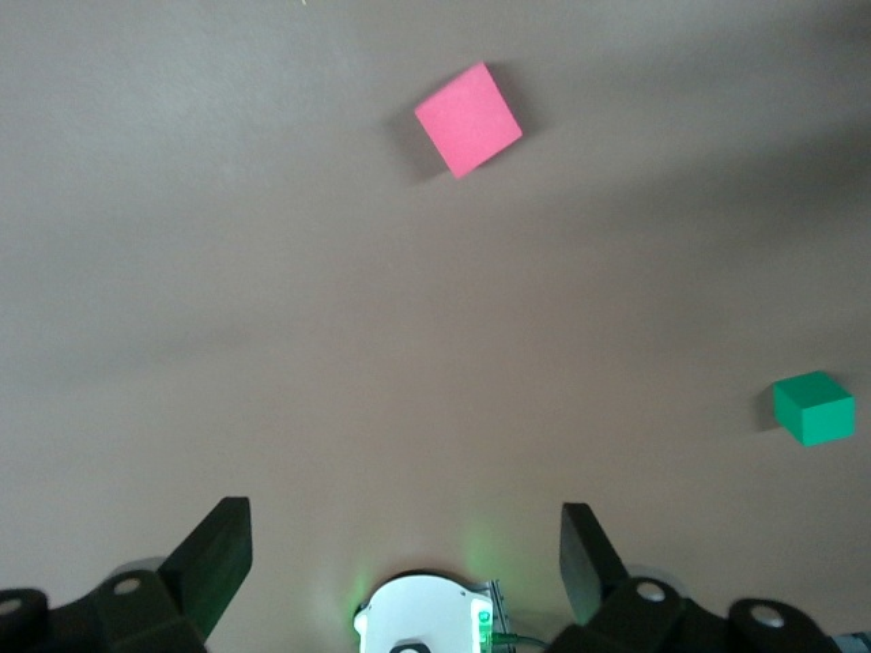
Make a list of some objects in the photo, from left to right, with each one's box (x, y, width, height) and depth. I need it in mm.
- pink cube: [415, 63, 106, 115]; 390 mm
- green cube: [773, 371, 82, 75]; 514 mm

